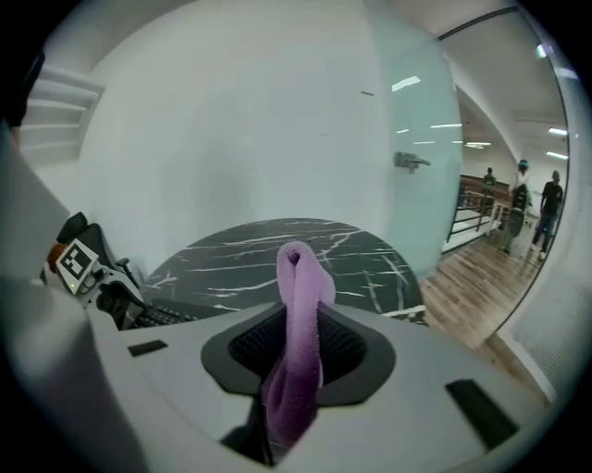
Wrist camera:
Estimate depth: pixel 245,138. about 22.3 in
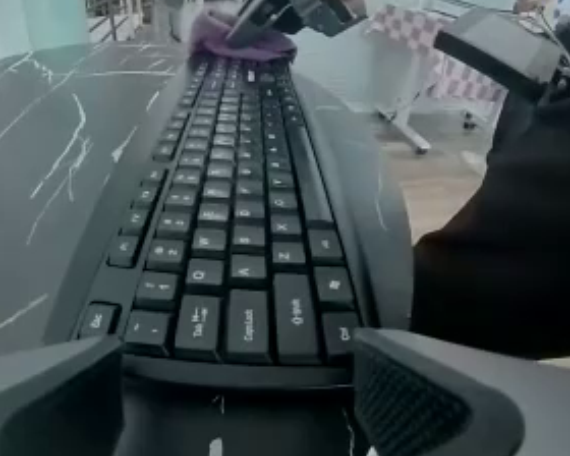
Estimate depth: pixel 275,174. about 7.6 in
